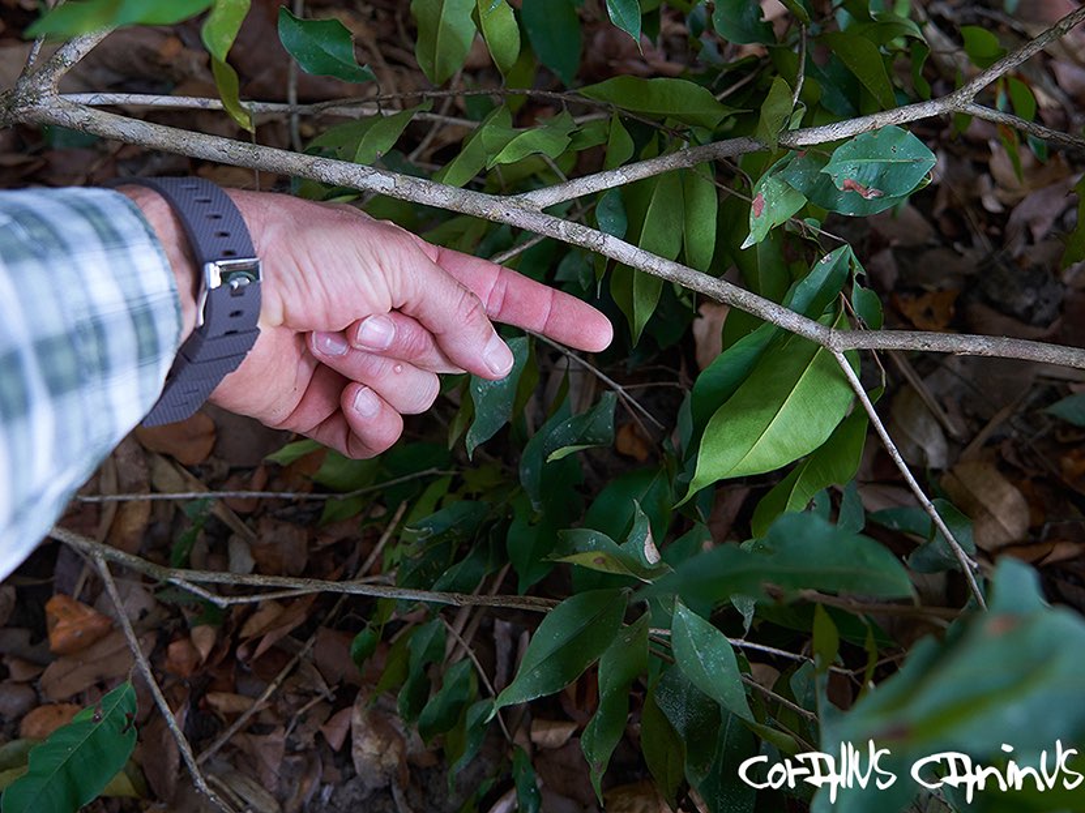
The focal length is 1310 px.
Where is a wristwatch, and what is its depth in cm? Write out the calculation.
Position in the image: (214, 292)
Opposite edges: (191, 415), (212, 183)
Size in pixels = sqrt((212 - 191)^2 + (415 - 183)^2) = 233 px
Physical size: about 7.5 cm
Distance from the camera = focal length * physical size / size in pixels = 1310 * 7.5 / 233 = 42.2 cm
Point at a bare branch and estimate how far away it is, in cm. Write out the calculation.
Position in the image: (291, 582)
Opposite edges: (48, 535), (550, 610)
Size in pixels = sqrt((550 - 48)^2 + (610 - 535)^2) = 508 px
Physical size: about 19.9 cm
Distance from the camera = focal length * physical size / size in pixels = 1310 * 19.9 / 508 = 51.3 cm
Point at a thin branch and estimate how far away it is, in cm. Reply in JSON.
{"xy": [614, 252], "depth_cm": 44.1}
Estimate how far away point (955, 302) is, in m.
0.672
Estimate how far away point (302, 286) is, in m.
0.443
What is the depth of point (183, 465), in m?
0.650
